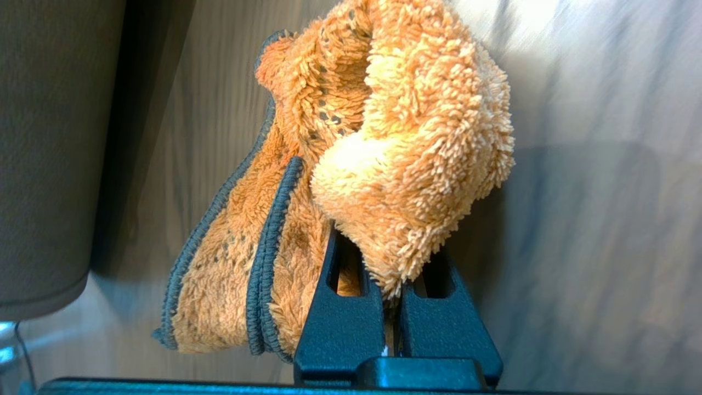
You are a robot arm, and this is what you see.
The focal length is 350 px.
Of the point at [567, 81] and the point at [22, 232], the shallower in depth is the point at [567, 81].
Of the point at [166, 225] and the point at [542, 92], the shallower in depth is the point at [542, 92].
Of the point at [140, 22] and the point at [673, 103], the shallower in depth is the point at [673, 103].
